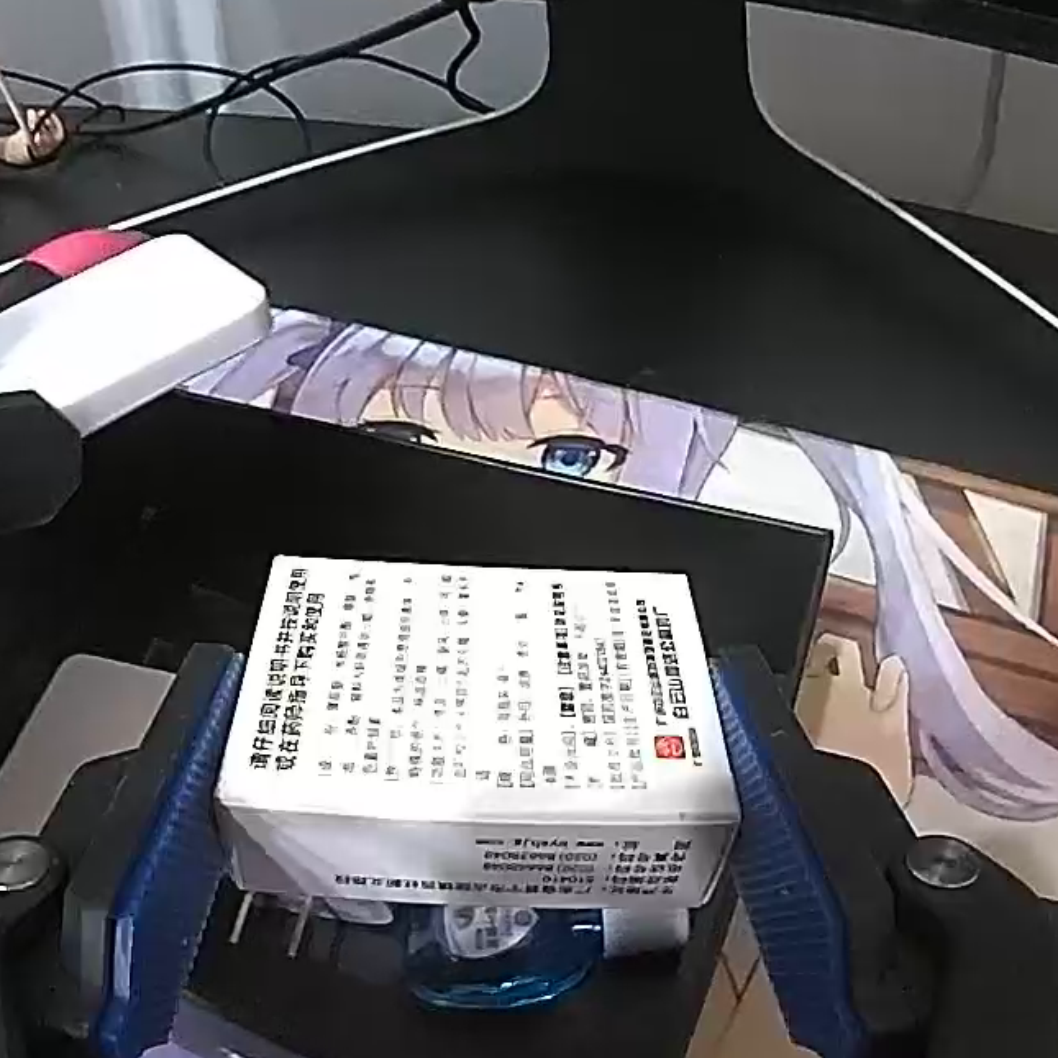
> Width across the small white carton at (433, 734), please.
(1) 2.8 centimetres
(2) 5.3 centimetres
(2)
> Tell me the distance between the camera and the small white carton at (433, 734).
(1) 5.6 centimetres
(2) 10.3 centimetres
(2)
